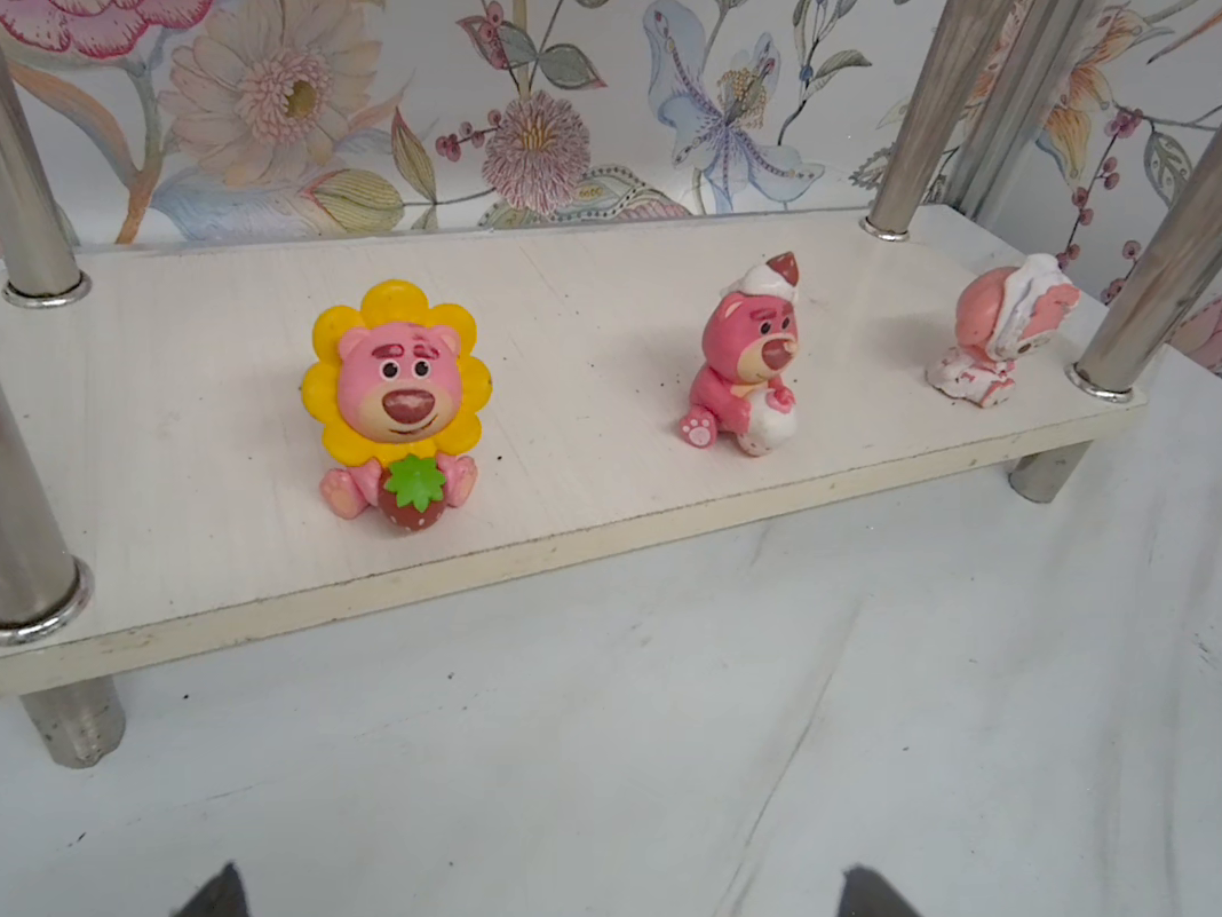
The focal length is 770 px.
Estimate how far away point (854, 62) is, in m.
0.668
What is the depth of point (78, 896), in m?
0.220
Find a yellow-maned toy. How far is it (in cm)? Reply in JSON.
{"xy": [398, 409], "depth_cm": 22.2}
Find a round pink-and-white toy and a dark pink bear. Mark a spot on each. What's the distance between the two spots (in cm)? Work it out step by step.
Round pink-and-white toy: pixel (999, 323), depth ≈ 32.0 cm
Dark pink bear: pixel (750, 360), depth ≈ 27.9 cm
Gap in the image plane ≈ 11.7 cm
Depth gap = 32.0 - 27.9 = 4.1 cm
Total distance = √(gap in the image plane² + depth gap²) = √(11.7² + 4.1²) = 12.4 cm
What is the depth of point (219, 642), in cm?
22.3
